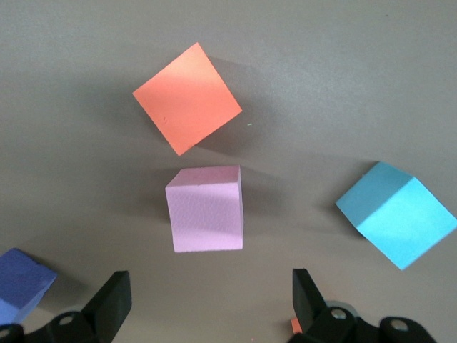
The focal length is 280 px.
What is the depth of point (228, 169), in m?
0.263
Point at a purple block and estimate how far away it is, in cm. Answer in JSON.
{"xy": [203, 196], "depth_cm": 22.1}
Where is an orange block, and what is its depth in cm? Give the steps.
Position in the image: (188, 100)
Edge pixels: (154, 123), (220, 76)
Size in the image = sqrt((220 - 154)^2 + (123 - 76)^2) = 81 px
Real size ≈ 6.1 cm
Depth = focal length * real size / size in the image = 280 * 6.1 / 81 = 21.1 cm
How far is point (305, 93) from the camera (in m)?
0.256
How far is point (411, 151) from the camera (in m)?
0.266
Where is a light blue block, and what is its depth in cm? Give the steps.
Position in the image: (389, 206)
Edge pixels: (369, 240), (424, 187)
Size in the image = sqrt((424 - 369)^2 + (240 - 187)^2) = 76 px
Real size ≈ 6.0 cm
Depth = focal length * real size / size in the image = 280 * 6.0 / 76 = 22.1 cm
